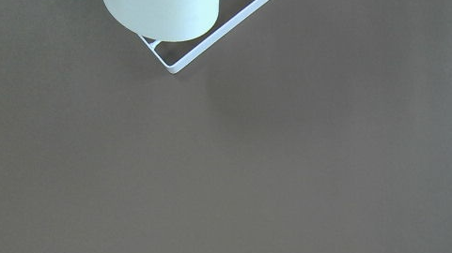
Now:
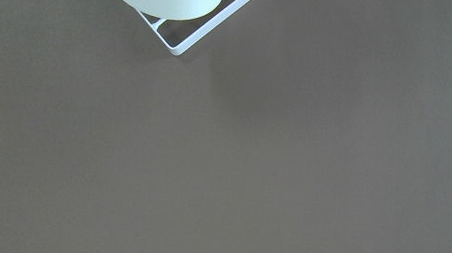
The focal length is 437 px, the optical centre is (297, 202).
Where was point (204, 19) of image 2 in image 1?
[198, 40]
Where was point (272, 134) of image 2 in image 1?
[266, 148]
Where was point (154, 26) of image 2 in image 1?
[151, 46]
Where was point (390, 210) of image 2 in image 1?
[382, 220]
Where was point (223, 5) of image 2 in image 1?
[216, 26]
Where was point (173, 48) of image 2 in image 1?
[170, 66]
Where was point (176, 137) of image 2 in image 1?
[173, 152]
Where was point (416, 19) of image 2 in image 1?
[404, 35]
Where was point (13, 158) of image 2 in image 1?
[15, 175]
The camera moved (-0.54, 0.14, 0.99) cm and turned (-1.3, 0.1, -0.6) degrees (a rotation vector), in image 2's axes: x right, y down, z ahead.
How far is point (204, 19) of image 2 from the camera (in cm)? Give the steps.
Match in image 1: (198, 40)
Lens distortion: small
Corrected for the turn = (198, 40) rotated by (1.3, -0.1, 0.6) degrees = (198, 28)
Shift in y = 28 − 19 = 9 px, too small to triangulate
Depth by eye ≈ 32.1 cm
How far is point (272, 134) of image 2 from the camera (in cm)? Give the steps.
Match in image 1: (266, 148)
Lens distortion: small
Corrected for the turn = (266, 148) rotated by (1.3, -0.1, 0.6) degrees = (266, 138)
Shift in x = 266 − 272 = -6 px, too small to triangulate
Depth by eye ≈ 33.6 cm
